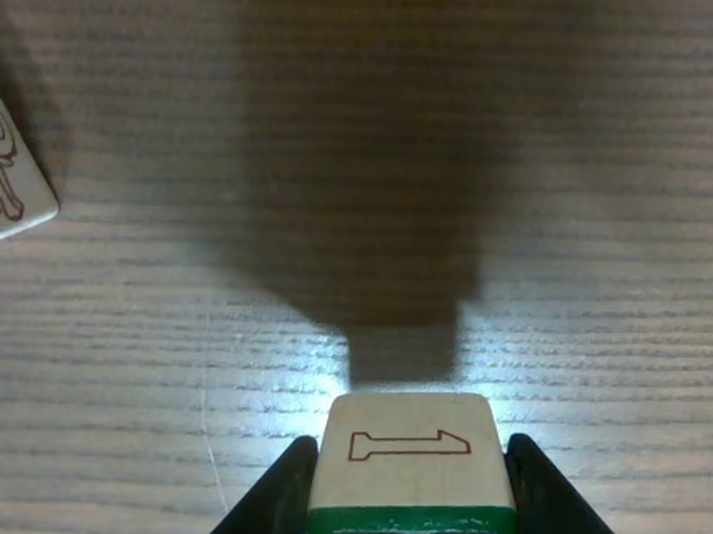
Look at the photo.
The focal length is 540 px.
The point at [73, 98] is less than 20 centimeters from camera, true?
yep
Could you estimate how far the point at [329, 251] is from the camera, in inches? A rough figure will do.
Approximately 5 inches.
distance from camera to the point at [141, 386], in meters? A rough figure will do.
Its depth is about 0.13 meters.
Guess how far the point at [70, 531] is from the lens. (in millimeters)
About 141 millimeters.
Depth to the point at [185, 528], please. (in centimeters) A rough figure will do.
It's 14 centimeters away.
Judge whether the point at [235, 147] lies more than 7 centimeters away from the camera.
yep
